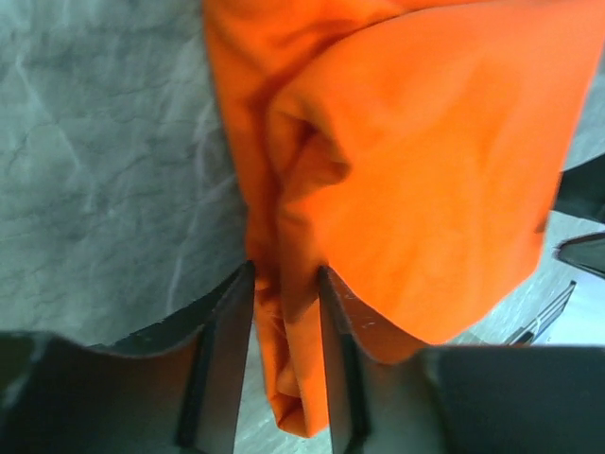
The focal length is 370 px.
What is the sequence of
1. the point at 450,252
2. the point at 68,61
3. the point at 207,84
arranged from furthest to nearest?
the point at 450,252 > the point at 207,84 > the point at 68,61

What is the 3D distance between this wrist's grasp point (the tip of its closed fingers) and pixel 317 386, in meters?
0.06

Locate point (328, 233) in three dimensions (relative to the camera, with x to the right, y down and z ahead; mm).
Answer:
(10, 1, 135)

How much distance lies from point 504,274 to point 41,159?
0.834 ft

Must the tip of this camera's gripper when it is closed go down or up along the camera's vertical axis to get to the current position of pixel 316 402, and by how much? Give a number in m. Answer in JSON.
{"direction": "down", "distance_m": 0.062}

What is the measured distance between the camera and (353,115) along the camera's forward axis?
99mm

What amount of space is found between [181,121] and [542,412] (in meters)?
0.11

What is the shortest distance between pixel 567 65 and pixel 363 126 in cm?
16.4

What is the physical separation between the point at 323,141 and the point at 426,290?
12.1cm

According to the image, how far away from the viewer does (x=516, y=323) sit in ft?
1.77

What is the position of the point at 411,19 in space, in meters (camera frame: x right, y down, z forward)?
(0.035, -0.066, 0.115)

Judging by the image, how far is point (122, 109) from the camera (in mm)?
101

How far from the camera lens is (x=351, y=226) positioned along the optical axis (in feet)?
0.48

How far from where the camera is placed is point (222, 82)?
111mm

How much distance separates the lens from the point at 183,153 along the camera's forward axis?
0.12 m

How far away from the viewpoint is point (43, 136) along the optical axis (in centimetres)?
9.3

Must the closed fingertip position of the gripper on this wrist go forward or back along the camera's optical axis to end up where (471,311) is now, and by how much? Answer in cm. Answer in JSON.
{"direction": "forward", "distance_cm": 8.3}

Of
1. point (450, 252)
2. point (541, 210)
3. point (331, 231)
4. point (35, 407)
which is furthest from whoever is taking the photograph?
point (541, 210)

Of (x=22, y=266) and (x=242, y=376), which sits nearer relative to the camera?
(x=22, y=266)

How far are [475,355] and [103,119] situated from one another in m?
0.10

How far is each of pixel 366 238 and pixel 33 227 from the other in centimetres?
11.4

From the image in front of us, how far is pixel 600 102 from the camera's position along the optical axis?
355 millimetres

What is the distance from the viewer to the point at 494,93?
0.519ft

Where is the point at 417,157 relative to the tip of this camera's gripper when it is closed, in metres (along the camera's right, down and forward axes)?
(0.055, -0.048, 0.006)

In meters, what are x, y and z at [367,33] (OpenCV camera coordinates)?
(0.019, -0.057, 0.107)

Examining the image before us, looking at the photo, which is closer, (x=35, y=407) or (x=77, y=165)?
(x=35, y=407)

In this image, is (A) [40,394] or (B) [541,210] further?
(B) [541,210]
